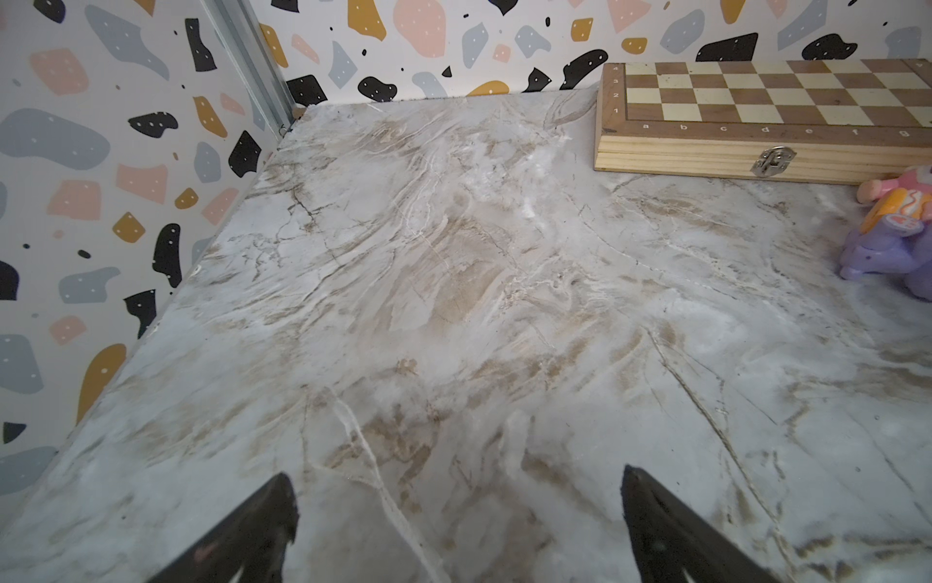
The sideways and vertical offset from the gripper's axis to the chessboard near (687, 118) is 0.172 m right and 0.094 m up.
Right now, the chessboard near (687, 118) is 0.292 m from the gripper tips.
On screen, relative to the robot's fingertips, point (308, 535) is lower.
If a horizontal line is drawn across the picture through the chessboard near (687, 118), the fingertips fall below it.
